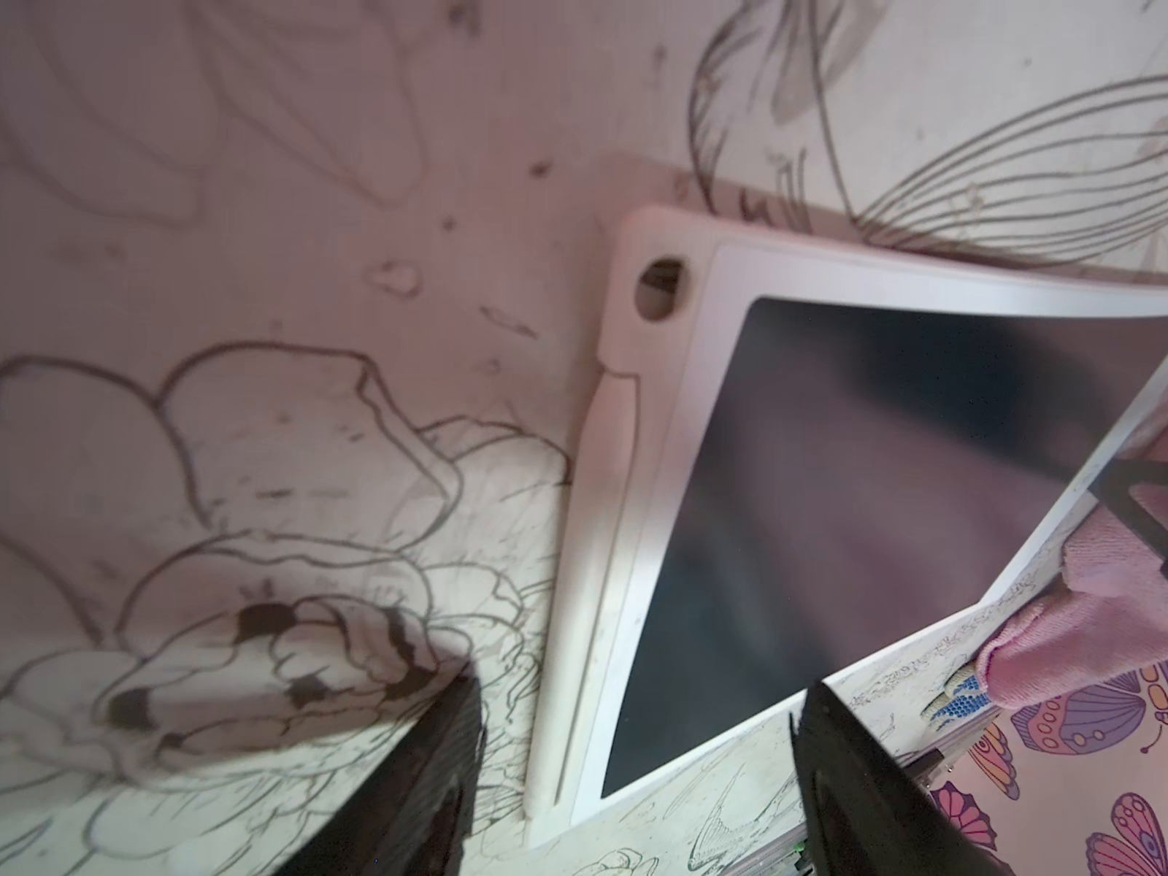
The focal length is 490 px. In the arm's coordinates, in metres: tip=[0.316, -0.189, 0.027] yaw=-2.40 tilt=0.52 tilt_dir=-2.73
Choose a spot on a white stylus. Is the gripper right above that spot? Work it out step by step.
White stylus: at (593, 569)
Going straight down, the gripper lands at: (612, 646)
Gap right in the picture ≈ -0.003 m
Gap up in the picture ≈ 0.025 m
Picture right, in the arm's axes = (cos(yaw), sin(yaw)) = (cos(-2.40), sin(-2.40)) = (-0.737, -0.675)
Picture up, in the arm's axes = (-sin(yaw), cos(yaw)) = (0.675, -0.737)
Move = gap right × picture right + gap up × picture up = -0.003 × (-0.737, -0.675) + 0.025 × (0.675, -0.737) = (0.019, -0.016) m
New position = tip + move = (0.316, -0.189) + (0.019, -0.016) = (0.335, -0.205) m
Distance to move = √(0.019² + (-0.016)²) = 0.025 m
Lined up (within 0.02 m)? 0.025 ≥ 0.02, so no
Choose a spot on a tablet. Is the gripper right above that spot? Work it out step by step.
Tablet: at (836, 494)
Going straight down, the gripper lands at: (612, 646)
Gap right in the picture ≈ 0.059 m
Gap up in the picture ≈ 0.016 m
Picture right, in the arm's axes = (cos(yaw), sin(yaw)) = (cos(-2.40), sin(-2.40)) = (-0.737, -0.675)
Picture up, in the arm's axes = (-sin(yaw), cos(yaw)) = (0.675, -0.737)
Move = gap right × picture right + gap up × picture up = 0.059 × (-0.737, -0.675) + 0.016 × (0.675, -0.737) = (-0.033, -0.052) m
New position = tip + move = (0.316, -0.189) + (-0.033, -0.052) = (0.283, -0.241) m
Distance to move = √((-0.033)² + (-0.052)²) = 0.062 m
Lined up (within 0.02 m)? 0.062 ≥ 0.02, so no
